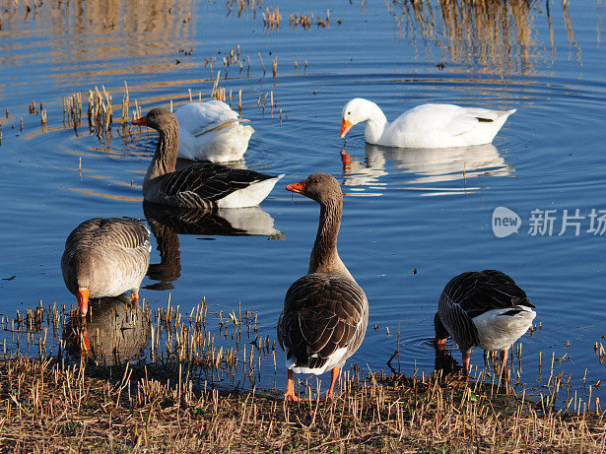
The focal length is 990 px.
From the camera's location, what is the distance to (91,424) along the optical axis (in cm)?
692

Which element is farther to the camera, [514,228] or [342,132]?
[342,132]

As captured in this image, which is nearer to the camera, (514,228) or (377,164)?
(514,228)

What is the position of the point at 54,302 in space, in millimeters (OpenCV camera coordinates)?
(-2435, 744, 9741)

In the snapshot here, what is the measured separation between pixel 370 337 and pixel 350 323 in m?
1.56

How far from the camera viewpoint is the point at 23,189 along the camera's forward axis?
44.8 feet

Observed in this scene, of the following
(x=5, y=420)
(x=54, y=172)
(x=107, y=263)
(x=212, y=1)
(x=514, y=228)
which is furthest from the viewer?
(x=212, y=1)

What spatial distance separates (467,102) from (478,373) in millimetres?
9991

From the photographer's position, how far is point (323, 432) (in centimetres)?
678

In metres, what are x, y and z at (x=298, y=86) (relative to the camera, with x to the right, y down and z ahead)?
(-0.09, -2.71, 19.05)

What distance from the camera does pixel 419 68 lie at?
20.0 metres

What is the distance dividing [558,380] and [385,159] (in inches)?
315

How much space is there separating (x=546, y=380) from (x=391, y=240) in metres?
3.76

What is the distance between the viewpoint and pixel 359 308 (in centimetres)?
765

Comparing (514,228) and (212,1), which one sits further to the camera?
(212,1)

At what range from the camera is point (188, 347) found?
28.5 ft

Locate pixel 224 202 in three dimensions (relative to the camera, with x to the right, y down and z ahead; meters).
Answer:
(-1.06, -0.33, 13.28)

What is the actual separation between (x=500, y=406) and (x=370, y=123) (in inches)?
357

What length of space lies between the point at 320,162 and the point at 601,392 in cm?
770

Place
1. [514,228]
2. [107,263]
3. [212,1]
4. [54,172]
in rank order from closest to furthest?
[107,263]
[514,228]
[54,172]
[212,1]

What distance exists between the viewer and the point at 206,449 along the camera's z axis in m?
6.39

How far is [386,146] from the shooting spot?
16.2 meters

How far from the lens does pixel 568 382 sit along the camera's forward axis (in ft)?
26.3
